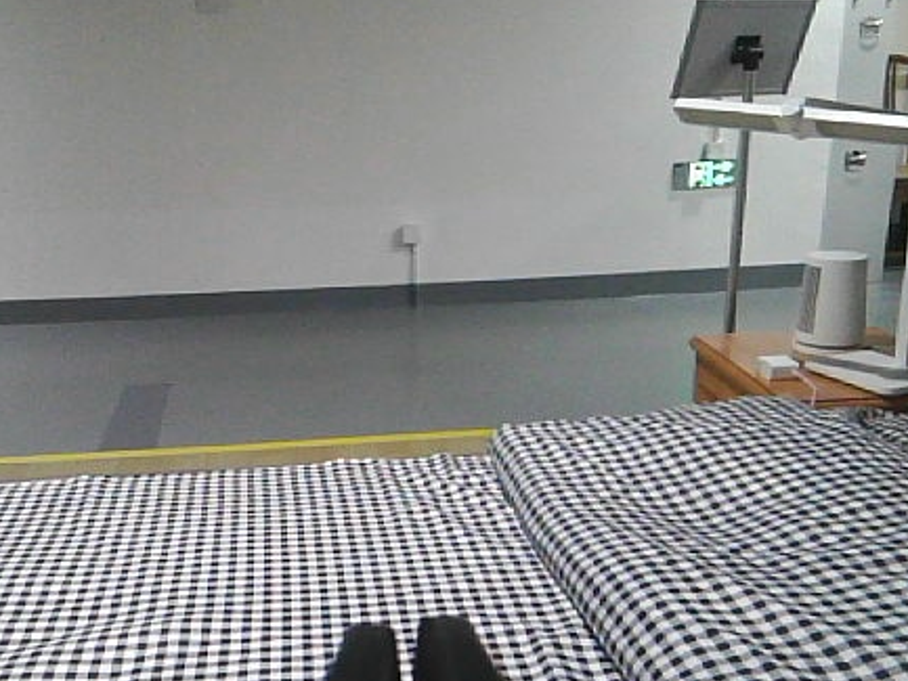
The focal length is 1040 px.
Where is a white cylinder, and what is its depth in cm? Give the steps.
Position in the image: (833, 315)
Edges: (828, 346), (839, 250)
Span in the image = √((839 − 828)² + (346 − 250)²) = 97 px
True span ≈ 18.0 cm
Distance = focal length × true span ÷ span in the image = 1040 × 18.0 ÷ 97 = 193.0 cm
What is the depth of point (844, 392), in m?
1.77
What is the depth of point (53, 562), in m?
1.24
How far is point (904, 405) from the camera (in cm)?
174.7
